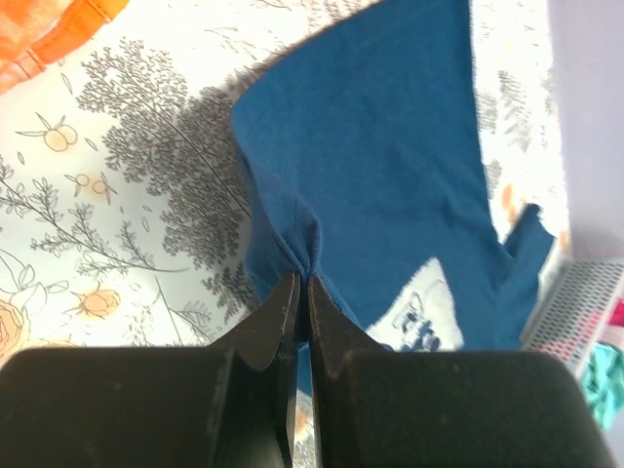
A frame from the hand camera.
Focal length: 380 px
Camera distance of the spot at pixel (127, 32)? -> Roughly 7.9 inches.
What depth does the camera see the spot at pixel (356, 124) at? -> Roughly 12.5 inches.
Give the depth of the spot at pixel (199, 273) relative to the camera. -> Roughly 10.1 inches.
Depth reading at the spot at pixel (473, 132)? -> Roughly 17.0 inches.
Work out how far the spot at pixel (43, 87) is from the camera's viewpoint. -> Roughly 7.2 inches.
How far does the spot at pixel (473, 132) sit from the spot at pixel (150, 124)? -> Roughly 14.0 inches.
Farther one, the spot at pixel (150, 124) or the spot at pixel (593, 109)? -> The spot at pixel (593, 109).
What's the distance between the spot at pixel (43, 87) and the spot at pixel (356, 124)? -> Roughly 8.6 inches.
